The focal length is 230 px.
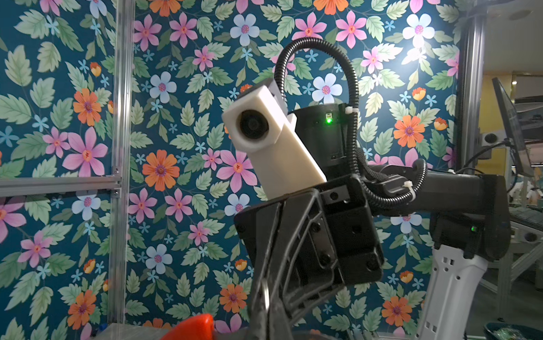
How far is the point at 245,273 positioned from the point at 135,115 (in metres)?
0.581

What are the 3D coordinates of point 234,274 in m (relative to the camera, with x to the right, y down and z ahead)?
(-0.117, 0.309, 0.706)

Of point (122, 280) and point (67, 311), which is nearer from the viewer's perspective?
point (67, 311)

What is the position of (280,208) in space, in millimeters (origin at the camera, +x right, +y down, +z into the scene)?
(6, 26, 162)

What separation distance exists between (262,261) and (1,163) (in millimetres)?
590

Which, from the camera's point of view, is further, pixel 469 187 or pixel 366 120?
pixel 366 120

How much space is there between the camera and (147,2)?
741 millimetres

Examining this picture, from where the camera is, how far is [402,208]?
0.265 metres

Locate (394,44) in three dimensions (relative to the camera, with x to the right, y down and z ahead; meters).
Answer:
(0.359, -0.339, 0.686)

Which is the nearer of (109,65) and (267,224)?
(267,224)

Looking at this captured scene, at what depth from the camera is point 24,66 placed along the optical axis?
46.1cm

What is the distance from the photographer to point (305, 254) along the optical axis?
152 mm

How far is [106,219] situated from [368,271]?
2.546 feet

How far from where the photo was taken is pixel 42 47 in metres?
0.494

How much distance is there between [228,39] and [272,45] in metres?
0.135

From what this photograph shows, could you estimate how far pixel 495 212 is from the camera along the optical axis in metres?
0.346

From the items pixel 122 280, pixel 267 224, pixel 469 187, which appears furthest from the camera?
pixel 122 280

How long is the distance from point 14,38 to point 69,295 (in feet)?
1.780

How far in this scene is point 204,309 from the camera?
0.708m

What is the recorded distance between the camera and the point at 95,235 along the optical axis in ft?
2.101

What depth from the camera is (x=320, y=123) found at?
230 mm

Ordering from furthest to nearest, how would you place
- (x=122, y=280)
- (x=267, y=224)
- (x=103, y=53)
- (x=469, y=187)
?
(x=122, y=280) → (x=103, y=53) → (x=469, y=187) → (x=267, y=224)

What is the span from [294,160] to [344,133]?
9.6 centimetres
